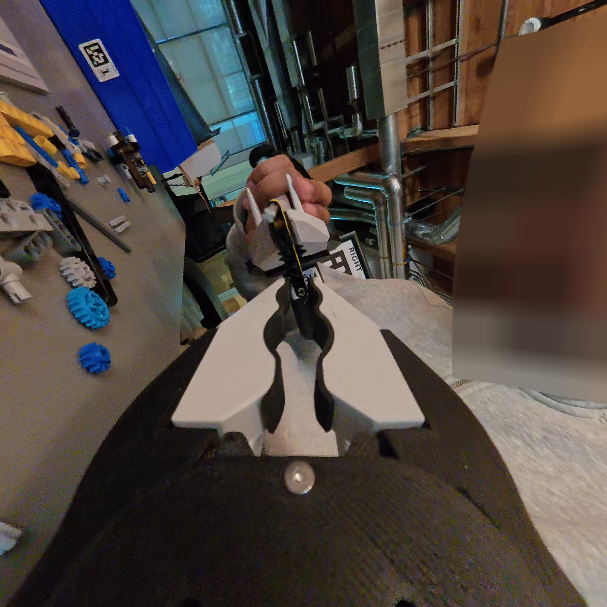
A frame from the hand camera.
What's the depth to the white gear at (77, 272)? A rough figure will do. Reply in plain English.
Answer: About 5 inches.
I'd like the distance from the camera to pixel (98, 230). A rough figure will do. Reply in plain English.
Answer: I'd say 7 inches.
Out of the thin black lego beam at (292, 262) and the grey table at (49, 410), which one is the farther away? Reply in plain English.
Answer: It would be the thin black lego beam.
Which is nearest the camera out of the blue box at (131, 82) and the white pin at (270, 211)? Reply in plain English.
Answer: The white pin sits closer.
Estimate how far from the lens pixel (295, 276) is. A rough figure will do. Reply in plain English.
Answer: 6 inches from the camera.
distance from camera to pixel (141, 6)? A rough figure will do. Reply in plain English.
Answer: It's 168 inches away.
